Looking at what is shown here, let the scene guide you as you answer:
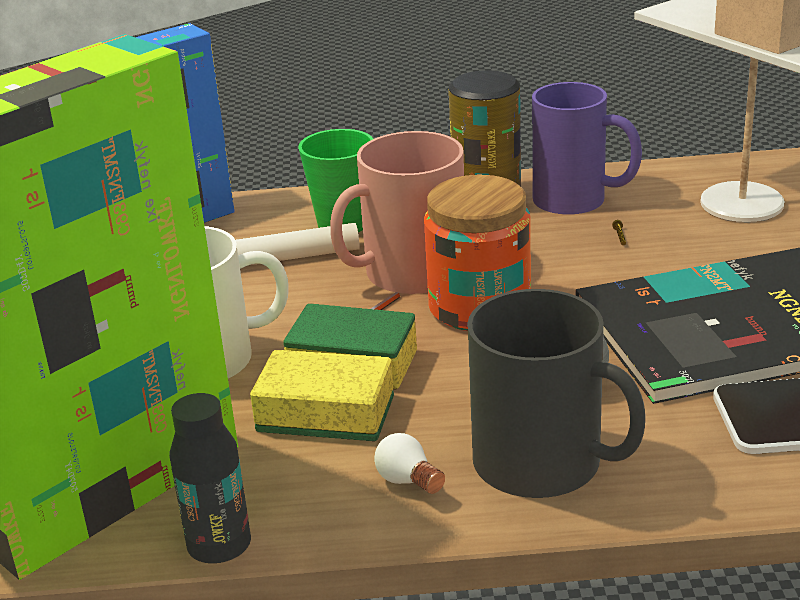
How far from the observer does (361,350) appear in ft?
3.16

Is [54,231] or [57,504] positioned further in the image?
[57,504]

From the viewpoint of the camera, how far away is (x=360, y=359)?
94.9 cm

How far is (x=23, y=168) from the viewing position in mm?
720

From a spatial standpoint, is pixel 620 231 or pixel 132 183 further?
pixel 620 231

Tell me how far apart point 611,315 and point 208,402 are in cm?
37.7

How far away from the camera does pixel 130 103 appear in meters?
0.76

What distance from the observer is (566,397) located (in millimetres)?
818

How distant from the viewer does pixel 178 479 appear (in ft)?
2.60

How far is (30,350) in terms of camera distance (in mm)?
764

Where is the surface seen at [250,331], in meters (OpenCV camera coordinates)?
(-0.124, 0.026, 1.060)

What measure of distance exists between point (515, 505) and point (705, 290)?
0.30 meters

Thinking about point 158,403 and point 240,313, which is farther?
point 240,313

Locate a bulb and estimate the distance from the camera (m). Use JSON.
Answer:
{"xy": [407, 463], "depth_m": 0.855}

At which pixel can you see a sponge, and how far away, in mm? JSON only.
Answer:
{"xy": [356, 334], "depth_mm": 980}

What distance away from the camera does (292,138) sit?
2951 mm

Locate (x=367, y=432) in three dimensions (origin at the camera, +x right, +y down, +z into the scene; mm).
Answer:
(-23, 95, 916)

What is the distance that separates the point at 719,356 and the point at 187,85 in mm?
535

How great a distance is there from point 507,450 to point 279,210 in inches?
19.14
